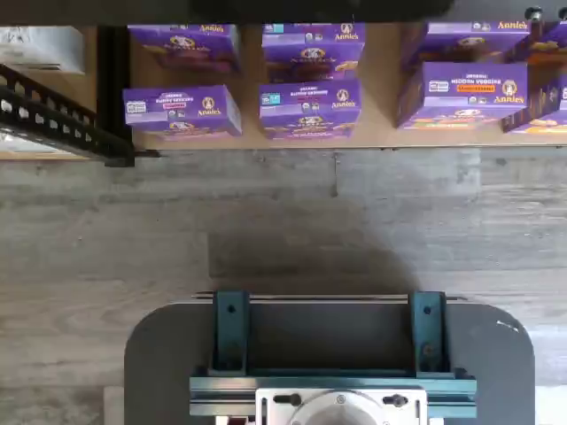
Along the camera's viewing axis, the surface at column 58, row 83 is 92.1 centimetres out.
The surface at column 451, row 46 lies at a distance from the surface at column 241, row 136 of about 36.5 centimetres.
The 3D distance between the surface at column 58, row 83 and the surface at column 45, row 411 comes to 61.6 centimetres.
